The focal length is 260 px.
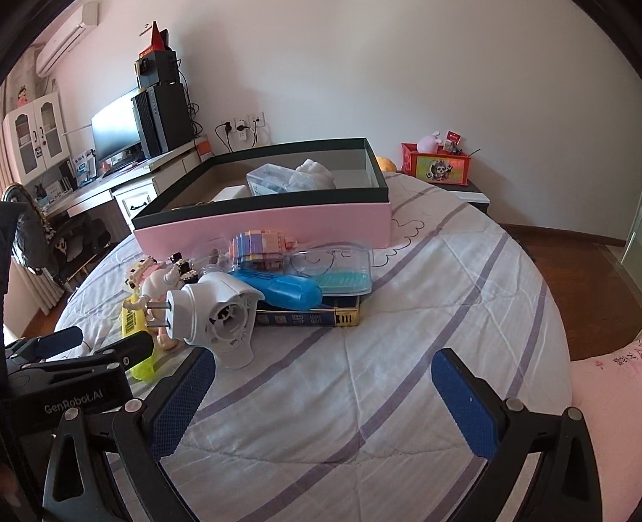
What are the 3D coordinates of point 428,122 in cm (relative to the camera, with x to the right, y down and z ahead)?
(57.5, -75.6, 116.5)

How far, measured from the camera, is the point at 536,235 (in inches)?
56.41

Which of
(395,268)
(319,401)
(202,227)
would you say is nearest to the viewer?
(319,401)

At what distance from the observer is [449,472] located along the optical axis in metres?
0.082

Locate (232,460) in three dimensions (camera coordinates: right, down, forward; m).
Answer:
(-0.046, 0.102, 0.099)

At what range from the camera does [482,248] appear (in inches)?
8.61

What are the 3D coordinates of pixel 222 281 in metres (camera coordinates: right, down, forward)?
(-0.060, 0.012, 0.151)

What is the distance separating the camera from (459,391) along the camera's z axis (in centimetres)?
7.6

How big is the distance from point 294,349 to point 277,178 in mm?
163

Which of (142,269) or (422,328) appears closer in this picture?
(422,328)

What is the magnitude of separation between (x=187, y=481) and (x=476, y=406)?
0.465 feet

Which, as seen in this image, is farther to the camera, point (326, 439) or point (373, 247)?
point (373, 247)

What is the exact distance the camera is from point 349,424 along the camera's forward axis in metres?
0.113

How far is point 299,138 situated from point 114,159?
1.361m

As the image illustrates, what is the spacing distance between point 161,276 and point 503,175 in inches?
68.92

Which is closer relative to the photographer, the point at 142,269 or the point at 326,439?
the point at 326,439

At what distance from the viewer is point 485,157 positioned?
121.9cm

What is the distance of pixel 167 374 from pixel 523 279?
295 millimetres

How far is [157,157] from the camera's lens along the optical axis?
3.264 feet

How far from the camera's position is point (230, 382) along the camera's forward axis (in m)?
0.140

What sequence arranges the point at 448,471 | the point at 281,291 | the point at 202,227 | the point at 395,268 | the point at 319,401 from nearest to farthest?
1. the point at 448,471
2. the point at 319,401
3. the point at 281,291
4. the point at 395,268
5. the point at 202,227

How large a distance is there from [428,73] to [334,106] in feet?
1.790

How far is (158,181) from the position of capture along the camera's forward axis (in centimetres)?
94.0
